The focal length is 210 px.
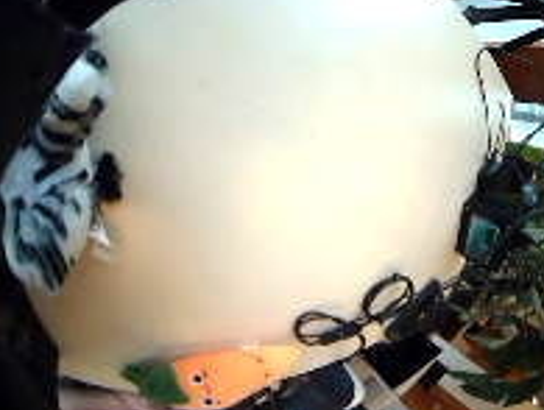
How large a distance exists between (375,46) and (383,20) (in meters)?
0.030

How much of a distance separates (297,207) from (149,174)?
11.5 cm

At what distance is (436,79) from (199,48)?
0.804ft

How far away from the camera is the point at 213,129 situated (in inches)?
5.33

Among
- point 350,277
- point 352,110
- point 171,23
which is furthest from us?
point 350,277

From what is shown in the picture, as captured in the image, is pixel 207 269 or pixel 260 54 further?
pixel 207 269

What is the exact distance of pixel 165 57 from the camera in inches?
4.27

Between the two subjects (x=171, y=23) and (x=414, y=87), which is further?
(x=414, y=87)

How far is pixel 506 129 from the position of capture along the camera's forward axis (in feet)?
0.854

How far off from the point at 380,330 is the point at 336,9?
0.479m

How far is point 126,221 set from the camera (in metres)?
0.142

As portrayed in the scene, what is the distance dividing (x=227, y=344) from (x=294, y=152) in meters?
0.219

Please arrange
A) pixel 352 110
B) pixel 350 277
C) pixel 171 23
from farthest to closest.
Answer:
pixel 350 277 → pixel 352 110 → pixel 171 23

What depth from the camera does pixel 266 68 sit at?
0.127 m

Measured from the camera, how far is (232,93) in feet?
0.422

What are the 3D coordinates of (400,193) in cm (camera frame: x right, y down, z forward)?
(14.3, -0.9, 20.9)

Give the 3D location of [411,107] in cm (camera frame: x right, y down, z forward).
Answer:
(14.1, -9.8, 16.9)

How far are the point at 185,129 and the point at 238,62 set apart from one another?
5.6cm

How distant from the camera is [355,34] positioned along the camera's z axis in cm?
12.7

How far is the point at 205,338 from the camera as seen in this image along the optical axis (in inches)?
8.12

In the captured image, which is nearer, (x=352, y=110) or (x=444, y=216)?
(x=352, y=110)

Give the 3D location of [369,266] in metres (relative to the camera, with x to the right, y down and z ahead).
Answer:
(0.116, 0.079, 0.239)

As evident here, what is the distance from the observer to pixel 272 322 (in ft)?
0.734
